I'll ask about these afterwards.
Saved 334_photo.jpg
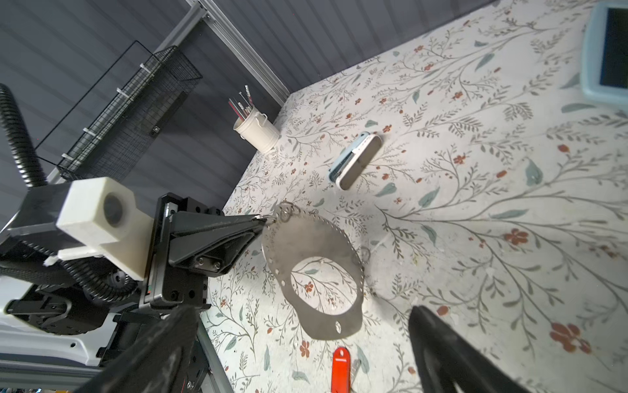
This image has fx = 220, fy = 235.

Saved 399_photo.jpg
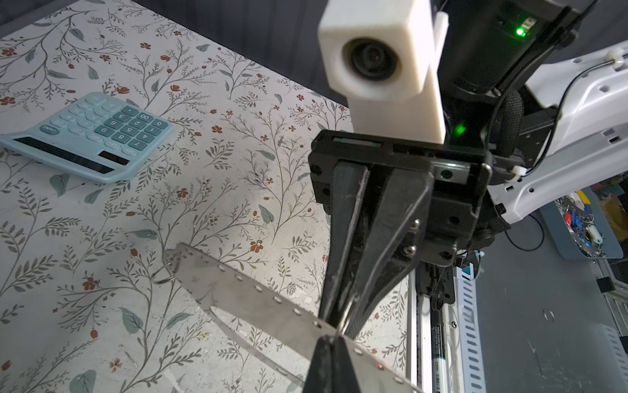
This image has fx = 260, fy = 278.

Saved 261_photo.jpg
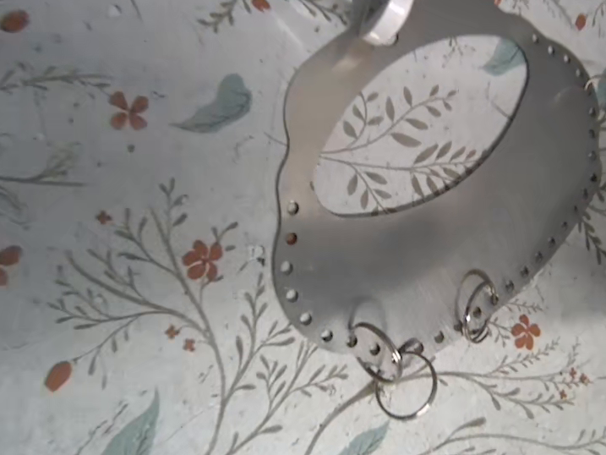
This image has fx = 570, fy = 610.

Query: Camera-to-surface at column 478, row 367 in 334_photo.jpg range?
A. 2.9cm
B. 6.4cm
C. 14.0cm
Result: B
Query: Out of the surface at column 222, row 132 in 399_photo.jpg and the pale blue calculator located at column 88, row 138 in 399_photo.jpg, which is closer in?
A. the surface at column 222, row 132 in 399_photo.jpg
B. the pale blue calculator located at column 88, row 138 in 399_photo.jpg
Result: B
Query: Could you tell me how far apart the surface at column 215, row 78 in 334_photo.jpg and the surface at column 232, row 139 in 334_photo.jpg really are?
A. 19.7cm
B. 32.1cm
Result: A
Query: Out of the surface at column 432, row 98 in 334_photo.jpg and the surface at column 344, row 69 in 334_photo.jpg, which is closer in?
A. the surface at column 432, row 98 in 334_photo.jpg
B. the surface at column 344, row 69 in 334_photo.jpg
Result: A
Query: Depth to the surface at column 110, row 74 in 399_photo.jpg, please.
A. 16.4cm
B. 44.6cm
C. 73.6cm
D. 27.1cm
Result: B
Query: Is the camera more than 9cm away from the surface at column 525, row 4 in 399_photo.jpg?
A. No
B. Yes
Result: B
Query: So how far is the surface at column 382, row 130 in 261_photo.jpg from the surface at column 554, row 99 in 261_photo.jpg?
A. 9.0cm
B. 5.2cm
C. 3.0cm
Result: A
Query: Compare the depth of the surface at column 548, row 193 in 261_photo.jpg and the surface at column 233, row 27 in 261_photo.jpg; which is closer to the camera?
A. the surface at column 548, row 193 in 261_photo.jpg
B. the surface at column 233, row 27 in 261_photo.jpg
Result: B
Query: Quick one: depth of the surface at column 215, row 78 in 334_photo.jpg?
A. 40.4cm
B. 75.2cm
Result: B
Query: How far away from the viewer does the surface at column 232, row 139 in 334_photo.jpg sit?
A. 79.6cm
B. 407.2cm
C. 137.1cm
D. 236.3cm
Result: A
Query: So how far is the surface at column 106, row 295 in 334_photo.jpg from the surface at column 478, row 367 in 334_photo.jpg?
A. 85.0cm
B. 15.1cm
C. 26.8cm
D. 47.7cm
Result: C
